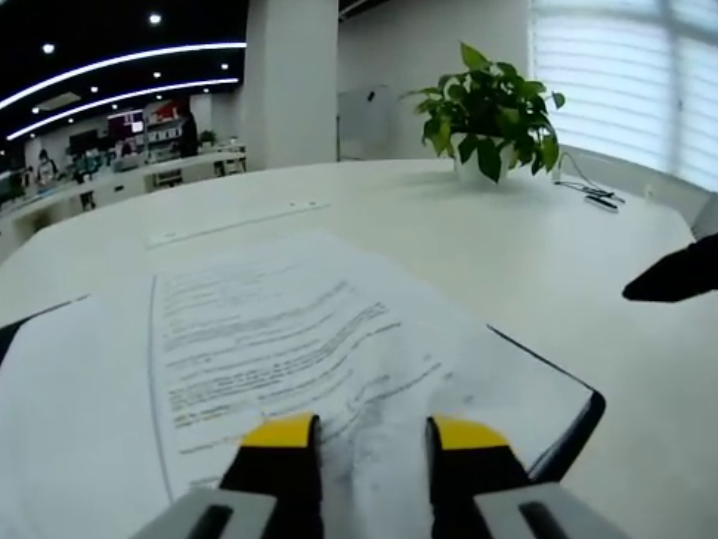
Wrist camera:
Query: Depth estimate for pixel (607, 309), please. Answer in cm. Tell me briefly.
Result: Close to 20.2 cm.
Query: For this photo, is pixel (501, 80) or pixel (166, 90) closer to the camera? Answer in a sentence.
Result: The closer one is pixel (501, 80).
Query: Quick one: pixel (389, 356) or pixel (167, 415), which is farther out from the camera? Tell me briefly.
Result: Pixel (389, 356), by depth.
